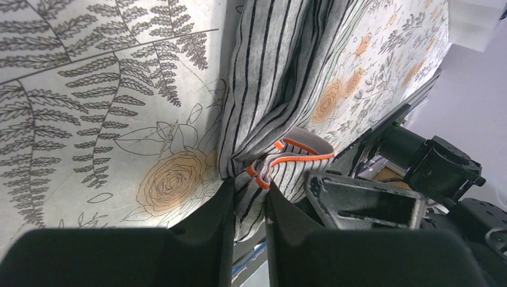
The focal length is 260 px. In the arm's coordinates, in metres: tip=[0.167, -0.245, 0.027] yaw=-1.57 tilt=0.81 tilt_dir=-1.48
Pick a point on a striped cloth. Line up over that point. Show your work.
Striped cloth: pixel (295, 32)
Where the gripper would land: (228, 161)
Offset right in the image ≈ 0.037 m
Offset up in the image ≈ 0.071 m
Image right, in the arm's axes = (cos(yaw), sin(yaw)) = (cos(-1.57), sin(-1.57)) = (0.001, -1.000)
Image up, in the arm's axes = (-sin(yaw), cos(yaw)) = (1.000, 0.001)
Move = offset right × image right + offset up × image up = 0.037 × (0.001, -1.000) + 0.071 × (1.000, 0.001) = (0.071, -0.037) m
Goal = tip + move = (0.167, -0.245) + (0.071, -0.037) = (0.238, -0.282) m
Length of the move = √(0.071² + (-0.037)²) = 0.080 m
Lined up already (within 0.02 m)? 0.080 ≥ 0.02, so no
